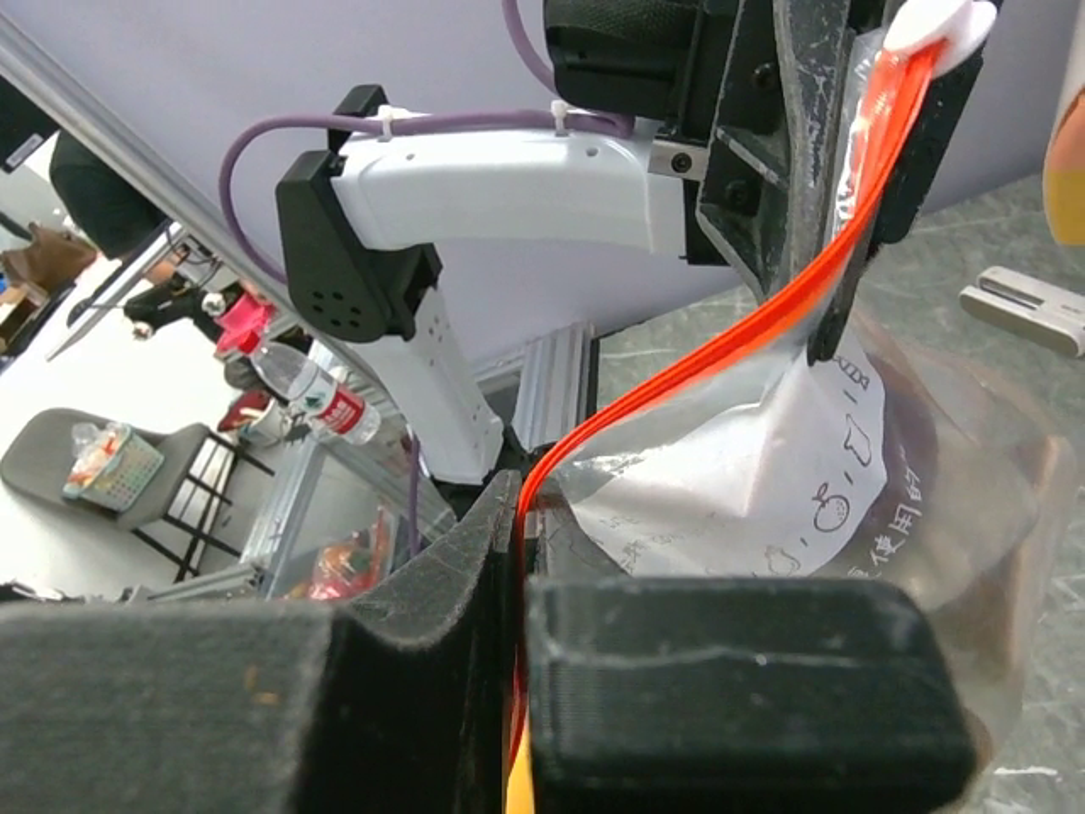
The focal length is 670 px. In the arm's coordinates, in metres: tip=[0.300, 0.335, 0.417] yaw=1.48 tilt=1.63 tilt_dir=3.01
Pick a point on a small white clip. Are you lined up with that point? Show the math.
Small white clip: pixel (921, 24)
Going straight down, the gripper lands: below the image
Gap right in the image ≈ 0.105 m
Gap up in the image ≈ 0.057 m
Image right, in the arm's axes = (cos(yaw), sin(yaw)) = (cos(1.48), sin(1.48)) = (0.091, 0.996)
Image up, in the arm's axes = (-sin(yaw), cos(yaw)) = (-0.996, 0.091)
Move = gap right * image right + gap up * image up = 0.105 * (0.091, 0.996) + 0.057 * (-0.996, 0.091) = (-0.047, 0.110) m
Goal = tip + move = (0.300, 0.335) + (-0.047, 0.110) = (0.253, 0.445) m
Length of the move = sqrt((-0.047)^2 + 0.110^2) = 0.120 m
Lined up (within 0.02 m)? 0.120 >= 0.02, so no
